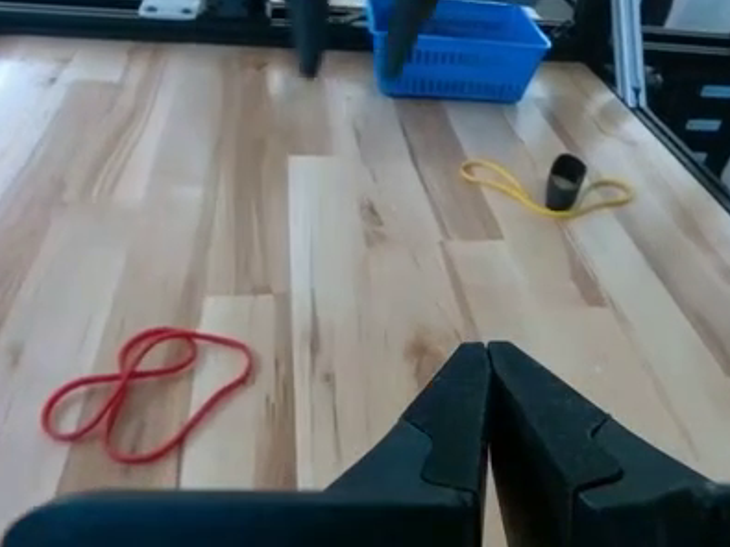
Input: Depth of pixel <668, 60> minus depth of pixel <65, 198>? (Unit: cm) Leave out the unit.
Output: 23.3
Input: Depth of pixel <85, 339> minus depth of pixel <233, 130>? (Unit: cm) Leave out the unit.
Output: -16.0
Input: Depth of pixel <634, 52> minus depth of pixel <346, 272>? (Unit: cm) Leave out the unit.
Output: 20.8
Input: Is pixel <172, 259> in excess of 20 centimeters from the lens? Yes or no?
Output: yes
